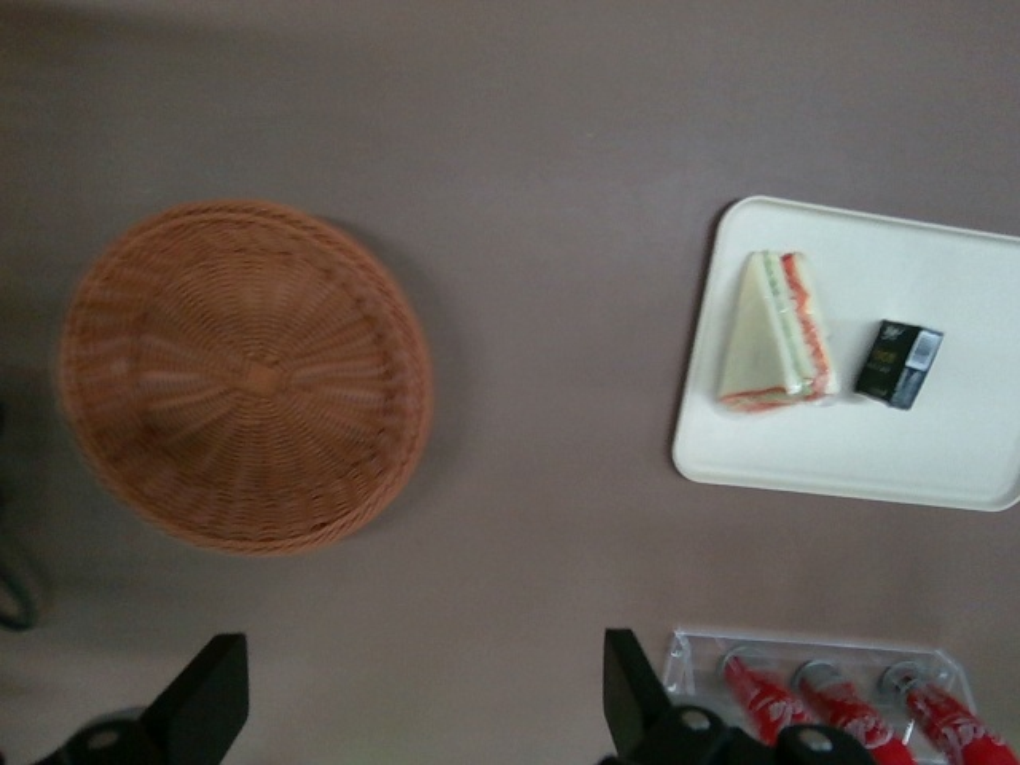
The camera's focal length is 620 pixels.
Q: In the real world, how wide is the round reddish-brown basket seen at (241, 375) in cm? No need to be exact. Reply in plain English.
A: Around 30 cm across.
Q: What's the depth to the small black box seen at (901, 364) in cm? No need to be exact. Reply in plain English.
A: Its depth is about 54 cm.
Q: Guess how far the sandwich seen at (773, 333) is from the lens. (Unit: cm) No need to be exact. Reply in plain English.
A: Close to 53 cm.
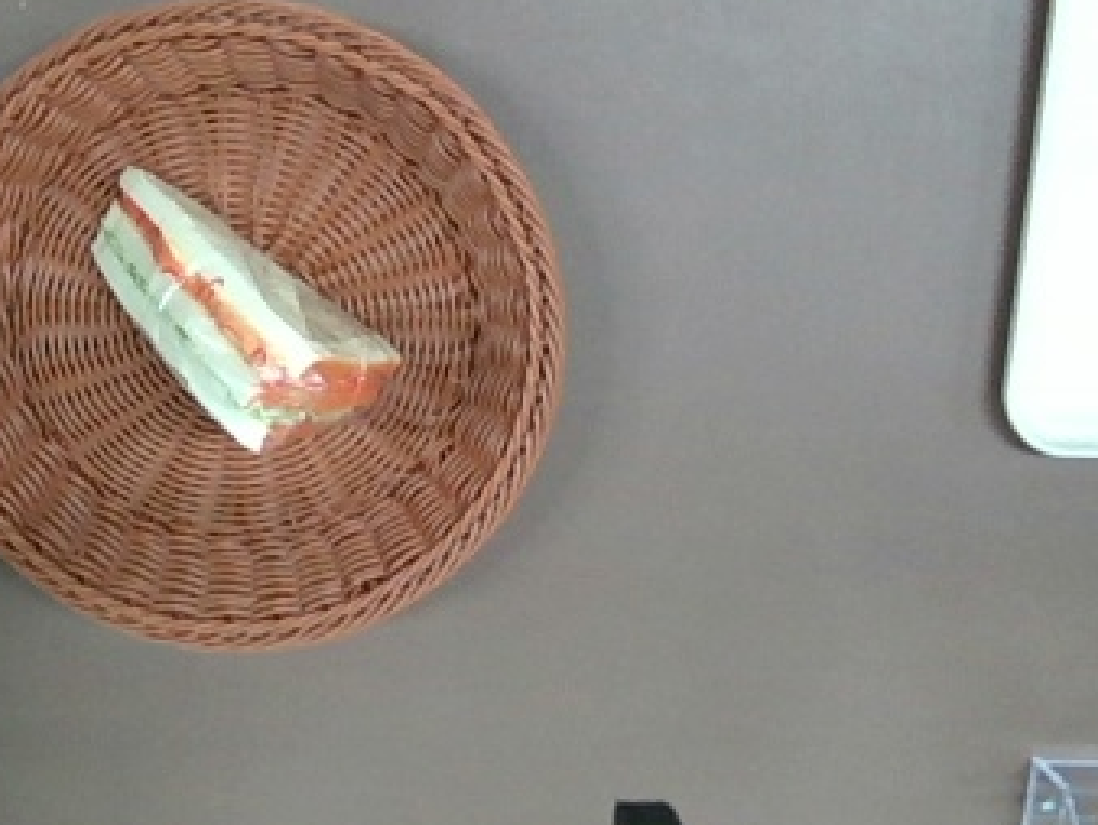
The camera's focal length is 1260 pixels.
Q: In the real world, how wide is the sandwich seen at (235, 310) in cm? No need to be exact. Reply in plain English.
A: Around 7 cm across.
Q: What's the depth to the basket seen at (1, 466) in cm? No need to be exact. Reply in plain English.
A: Its depth is about 58 cm.
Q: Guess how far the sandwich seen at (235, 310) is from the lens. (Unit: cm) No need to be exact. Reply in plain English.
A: Close to 53 cm.
